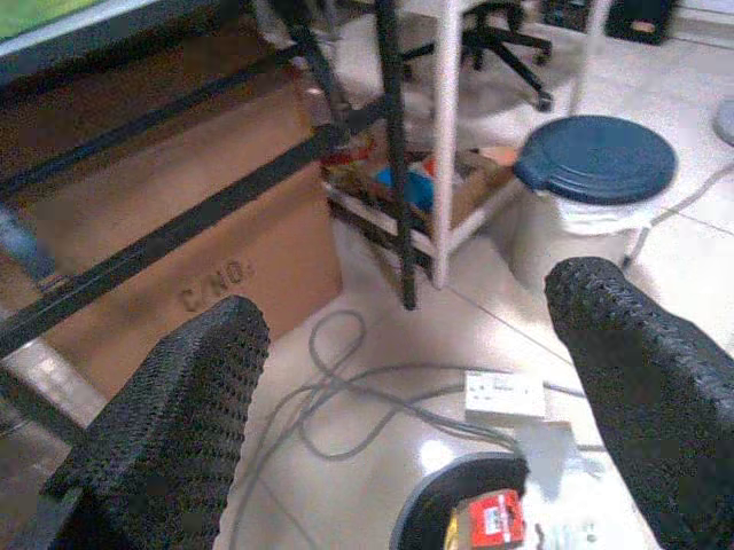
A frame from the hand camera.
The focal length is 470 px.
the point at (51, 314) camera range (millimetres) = 448
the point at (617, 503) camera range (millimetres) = 477
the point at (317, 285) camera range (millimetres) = 954
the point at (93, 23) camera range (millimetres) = 330
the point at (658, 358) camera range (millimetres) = 63
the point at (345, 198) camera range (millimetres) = 1079
